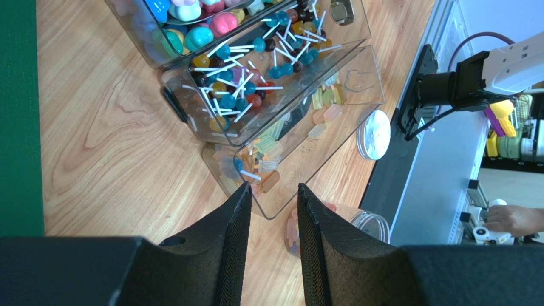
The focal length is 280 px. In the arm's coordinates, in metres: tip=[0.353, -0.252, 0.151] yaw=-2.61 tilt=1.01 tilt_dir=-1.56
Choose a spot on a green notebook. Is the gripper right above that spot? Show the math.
Green notebook: pixel (21, 202)
Where the gripper would land: (180, 169)
Offset right in the image ≈ -0.113 m
Offset up in the image ≈ -0.016 m
Image right, in the arm's axes = (cos(yaw), sin(yaw)) = (cos(-2.61), sin(-2.61)) = (-0.862, -0.507)
Image up, in the arm's axes = (-sin(yaw), cos(yaw)) = (0.507, -0.862)
Move = offset right × image right + offset up × image up = -0.113 × (-0.862, -0.507) + (-0.016) × (0.507, -0.862) = (0.089, 0.071) m
New position = tip + move = (0.353, -0.252) + (0.089, 0.071) = (0.442, -0.181) m
Length of the move = √(0.089² + 0.071²) = 0.114 m
Lined up (within 0.02 m)? 0.114 ≥ 0.02, so no
